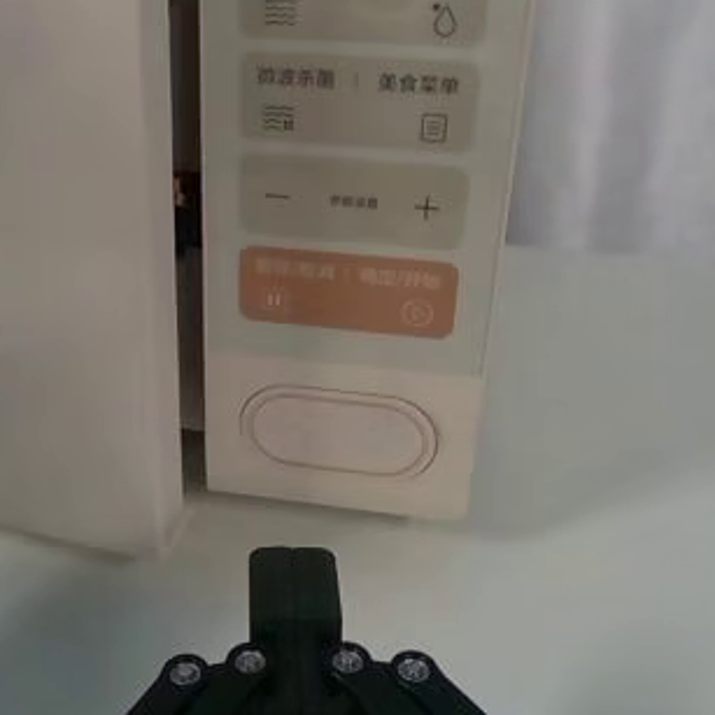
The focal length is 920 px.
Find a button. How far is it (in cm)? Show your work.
Position in the image: (317, 429)
Edges: (242, 421), (436, 442)
Apparent size = √((436 − 242)² + (442 − 421)²) = 195 px
Actual size ≈ 5.7 cm
Distance = focal length × actual size / apparent size = 920 × 5.7 / 195 = 26.9 cm
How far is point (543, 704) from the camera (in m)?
0.235
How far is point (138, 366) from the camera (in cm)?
23.1
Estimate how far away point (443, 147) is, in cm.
22.6
